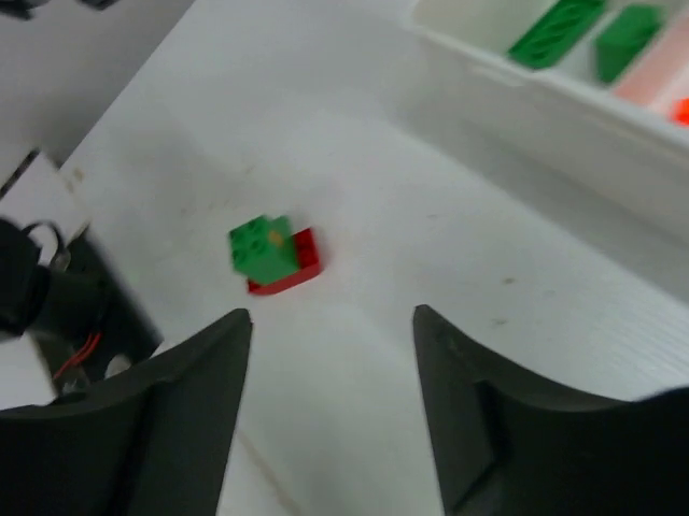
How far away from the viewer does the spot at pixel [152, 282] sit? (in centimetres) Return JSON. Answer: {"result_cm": 39}
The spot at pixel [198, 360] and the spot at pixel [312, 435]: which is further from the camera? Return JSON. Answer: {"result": "spot at pixel [312, 435]"}
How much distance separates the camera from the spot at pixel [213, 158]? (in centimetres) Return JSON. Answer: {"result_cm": 41}
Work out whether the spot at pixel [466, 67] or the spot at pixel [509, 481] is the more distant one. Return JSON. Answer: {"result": "spot at pixel [466, 67]"}
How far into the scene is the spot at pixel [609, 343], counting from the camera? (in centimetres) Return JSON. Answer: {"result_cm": 23}
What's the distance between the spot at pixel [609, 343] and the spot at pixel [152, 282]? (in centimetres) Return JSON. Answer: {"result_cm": 36}
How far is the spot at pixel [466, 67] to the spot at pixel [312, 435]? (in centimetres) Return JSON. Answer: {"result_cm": 25}
